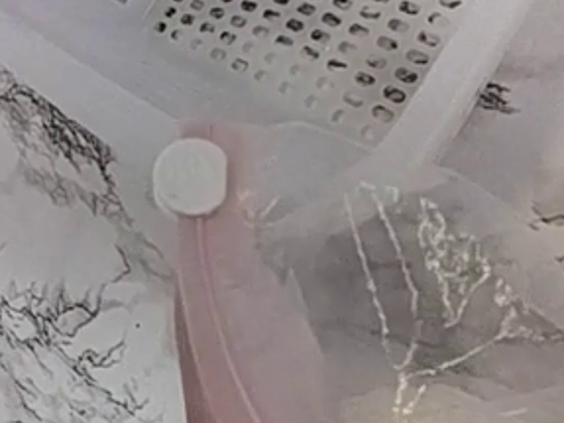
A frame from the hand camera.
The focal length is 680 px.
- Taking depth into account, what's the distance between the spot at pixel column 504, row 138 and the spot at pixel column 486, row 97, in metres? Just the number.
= 0.020
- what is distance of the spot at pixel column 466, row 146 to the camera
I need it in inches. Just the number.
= 10.3
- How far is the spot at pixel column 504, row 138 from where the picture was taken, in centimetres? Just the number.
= 25.6
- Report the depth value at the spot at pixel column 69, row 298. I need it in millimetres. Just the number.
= 341
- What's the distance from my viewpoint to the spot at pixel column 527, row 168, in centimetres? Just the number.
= 24.9
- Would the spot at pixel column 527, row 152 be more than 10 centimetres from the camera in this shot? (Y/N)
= Y
